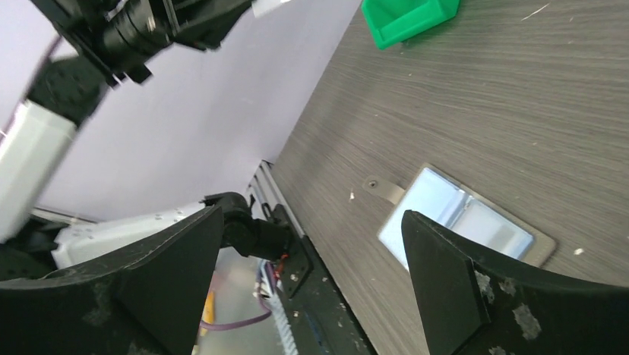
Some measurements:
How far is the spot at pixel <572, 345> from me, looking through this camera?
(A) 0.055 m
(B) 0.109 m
A

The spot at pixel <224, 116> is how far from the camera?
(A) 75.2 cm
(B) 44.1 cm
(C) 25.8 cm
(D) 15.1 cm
A

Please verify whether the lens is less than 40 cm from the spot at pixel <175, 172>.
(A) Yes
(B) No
B

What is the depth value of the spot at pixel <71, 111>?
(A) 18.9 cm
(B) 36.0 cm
B

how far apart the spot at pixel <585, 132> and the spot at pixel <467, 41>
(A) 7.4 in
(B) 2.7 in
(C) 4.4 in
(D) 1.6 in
A

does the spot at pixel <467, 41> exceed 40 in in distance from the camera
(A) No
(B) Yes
A

